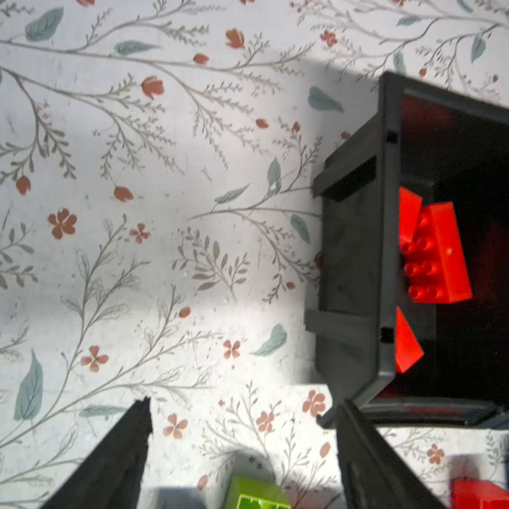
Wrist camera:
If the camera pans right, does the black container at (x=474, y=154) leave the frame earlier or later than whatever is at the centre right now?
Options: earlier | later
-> later
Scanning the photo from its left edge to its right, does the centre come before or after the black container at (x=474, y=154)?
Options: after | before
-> before
